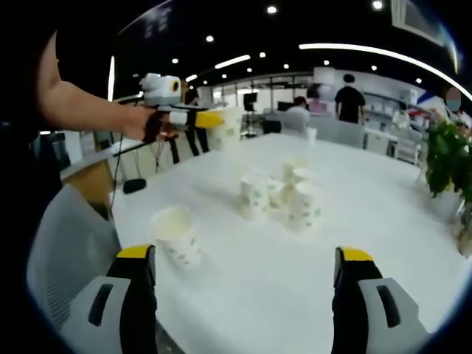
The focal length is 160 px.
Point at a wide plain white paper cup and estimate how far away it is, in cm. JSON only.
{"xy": [225, 136], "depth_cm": 28.4}
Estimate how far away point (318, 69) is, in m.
3.848
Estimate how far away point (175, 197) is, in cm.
41.3
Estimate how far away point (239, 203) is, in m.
0.375
